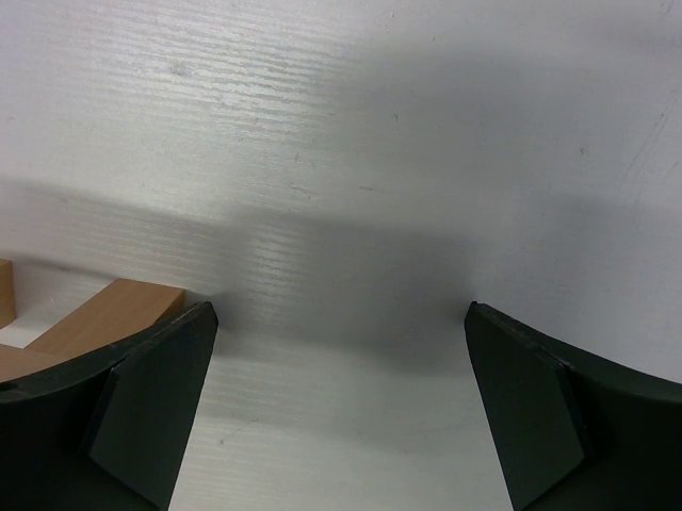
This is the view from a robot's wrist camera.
Using depth, how far is the tan block at 107,314 from the spot at 408,219?
99 mm
What distance separates the spot at 126,44 from the spot at 203,397?
126 mm
Please report the distance between the lens and the tan block at 107,314.
128 mm
What distance separates the spot at 22,200 from the camera?
140 mm
So how far away from us is the spot at 203,397 in this picture?
164 mm
